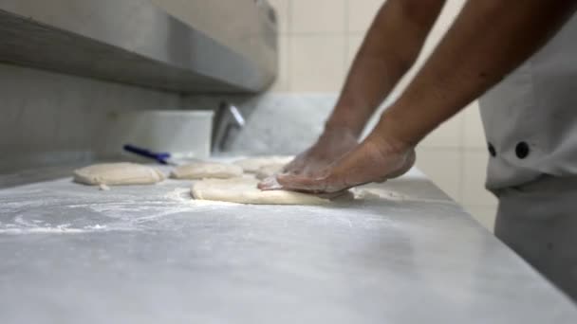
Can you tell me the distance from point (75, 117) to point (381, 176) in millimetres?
1043

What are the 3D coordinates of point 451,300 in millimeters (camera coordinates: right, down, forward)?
(119, 101, 357)

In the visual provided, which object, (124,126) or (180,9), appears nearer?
(180,9)

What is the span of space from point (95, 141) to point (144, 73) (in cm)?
38

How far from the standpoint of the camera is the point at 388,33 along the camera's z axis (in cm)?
106

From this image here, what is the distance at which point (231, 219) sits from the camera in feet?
2.09

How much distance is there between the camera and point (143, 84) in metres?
1.73

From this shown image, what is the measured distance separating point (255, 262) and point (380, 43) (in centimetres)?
75

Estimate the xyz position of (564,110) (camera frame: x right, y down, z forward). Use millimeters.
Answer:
(435, -82, 772)

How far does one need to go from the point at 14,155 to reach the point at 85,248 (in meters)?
0.82

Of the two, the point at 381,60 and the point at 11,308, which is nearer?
the point at 11,308

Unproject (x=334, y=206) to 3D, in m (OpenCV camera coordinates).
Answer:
(0.07, 0.07, 0.75)

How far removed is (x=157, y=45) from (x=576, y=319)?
2.60 ft

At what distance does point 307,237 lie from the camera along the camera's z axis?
21.5 inches

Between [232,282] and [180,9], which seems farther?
[180,9]

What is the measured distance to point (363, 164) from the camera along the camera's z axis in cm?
72

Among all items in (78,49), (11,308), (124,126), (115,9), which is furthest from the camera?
(124,126)

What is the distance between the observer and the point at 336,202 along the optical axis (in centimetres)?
78

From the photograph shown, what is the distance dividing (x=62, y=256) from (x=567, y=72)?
2.45ft

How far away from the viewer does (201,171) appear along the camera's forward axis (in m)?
1.09

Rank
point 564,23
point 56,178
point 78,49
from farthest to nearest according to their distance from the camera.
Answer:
point 56,178 → point 78,49 → point 564,23

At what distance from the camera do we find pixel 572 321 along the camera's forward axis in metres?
0.32

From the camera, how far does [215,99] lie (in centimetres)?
209
